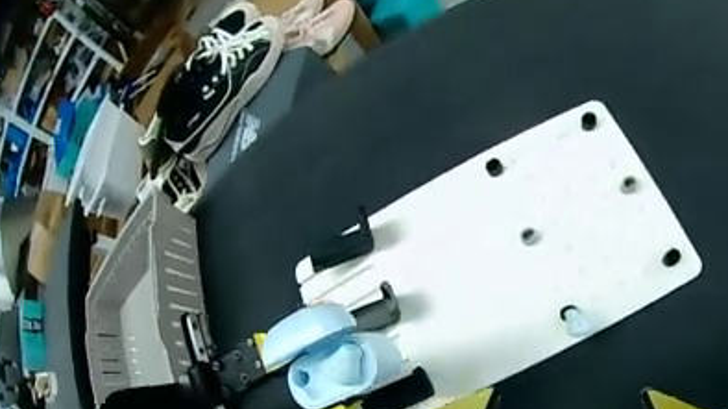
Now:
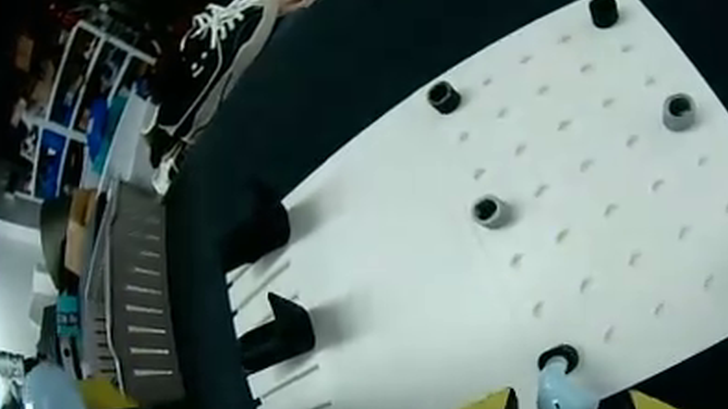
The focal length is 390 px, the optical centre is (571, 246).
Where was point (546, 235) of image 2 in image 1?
[559, 247]
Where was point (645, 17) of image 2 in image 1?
[612, 125]
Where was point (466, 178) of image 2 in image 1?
[513, 216]
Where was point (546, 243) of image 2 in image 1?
[560, 251]
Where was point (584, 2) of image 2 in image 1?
[577, 114]
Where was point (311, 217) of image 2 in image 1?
[391, 235]
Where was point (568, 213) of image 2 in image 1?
[571, 236]
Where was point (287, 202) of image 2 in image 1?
[370, 223]
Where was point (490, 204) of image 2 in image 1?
[530, 231]
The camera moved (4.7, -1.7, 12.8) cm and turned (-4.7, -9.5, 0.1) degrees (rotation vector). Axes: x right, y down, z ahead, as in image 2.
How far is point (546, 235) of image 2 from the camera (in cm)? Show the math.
Same point in image 1: (559, 247)
Lens distortion: small
Corrected for the turn = (559, 247) rotated by (4.7, 9.5, -0.1) degrees = (624, 215)
Parallax in x = 624 - 546 = 78 px
Pixels from centre = 624 - 571 = 53 px
Depth = (focal length * move right - pixels from centre * move ahead) / parallax = (390 * 4.7 - 53 * 12.8) / 78 = (1833 - 678.4) / 78 = 1154.6 / 78 = 14.8 cm
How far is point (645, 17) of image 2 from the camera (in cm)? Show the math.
Same point in image 1: (612, 125)
Lens distortion: too large to triangulate
Estimated depth ≈ 15.2 cm
